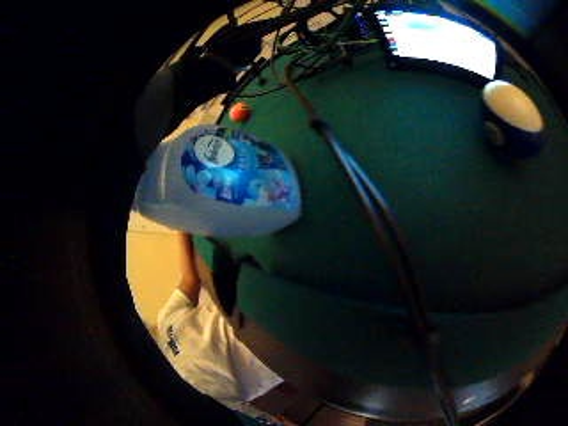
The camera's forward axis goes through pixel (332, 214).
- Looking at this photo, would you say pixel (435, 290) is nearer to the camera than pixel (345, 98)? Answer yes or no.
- Yes.
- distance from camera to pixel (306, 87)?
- 170 millimeters.
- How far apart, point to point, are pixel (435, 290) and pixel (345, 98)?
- 203 millimeters.
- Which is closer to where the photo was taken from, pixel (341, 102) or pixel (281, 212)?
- Pixel (281, 212).
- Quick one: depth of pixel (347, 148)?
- 123 millimeters.
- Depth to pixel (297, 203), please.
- 127 millimeters.
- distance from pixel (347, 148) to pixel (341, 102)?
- 70 millimeters.
